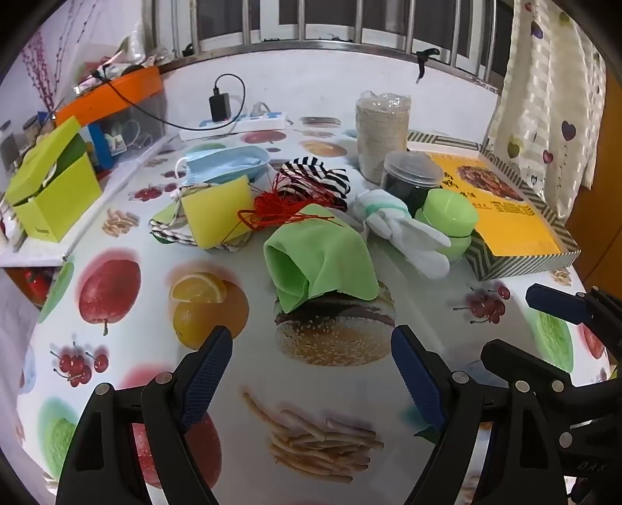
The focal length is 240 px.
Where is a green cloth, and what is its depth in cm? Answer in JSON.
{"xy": [314, 258], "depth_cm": 13.0}
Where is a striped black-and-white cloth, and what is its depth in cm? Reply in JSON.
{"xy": [333, 179], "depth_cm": 23.2}
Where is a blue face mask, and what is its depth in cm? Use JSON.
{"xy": [206, 165], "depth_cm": 20.3}
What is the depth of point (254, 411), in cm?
12.9
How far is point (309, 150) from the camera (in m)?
0.38
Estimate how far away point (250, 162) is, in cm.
22.0
